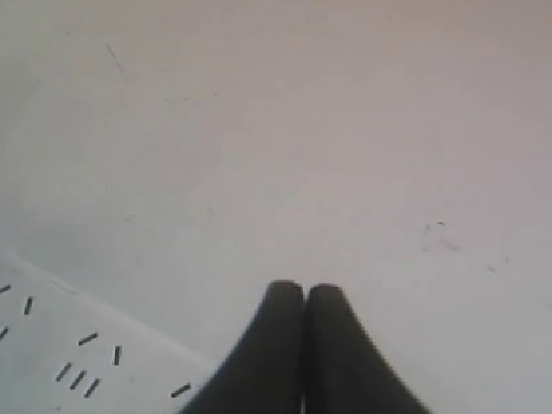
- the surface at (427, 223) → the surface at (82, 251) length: 17 centimeters
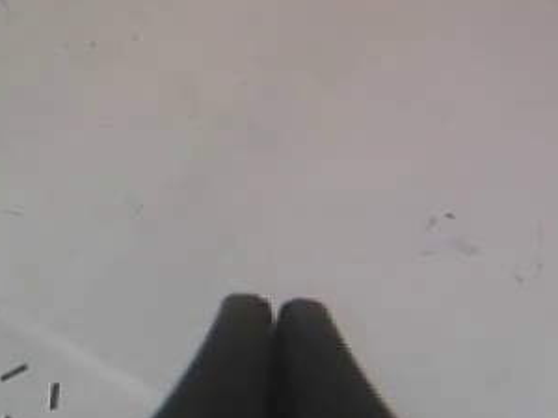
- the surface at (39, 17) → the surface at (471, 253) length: 19 centimeters
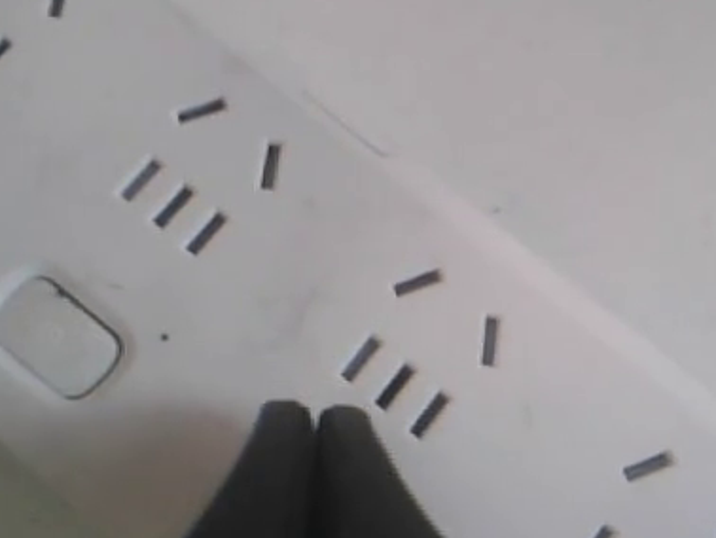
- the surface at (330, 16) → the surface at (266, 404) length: 8 centimeters
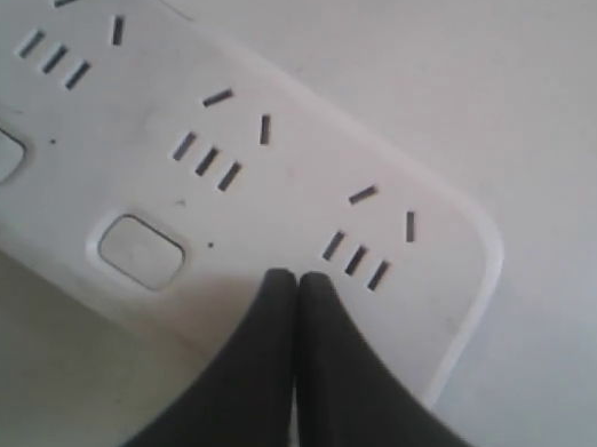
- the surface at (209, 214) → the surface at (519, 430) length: 9 centimeters
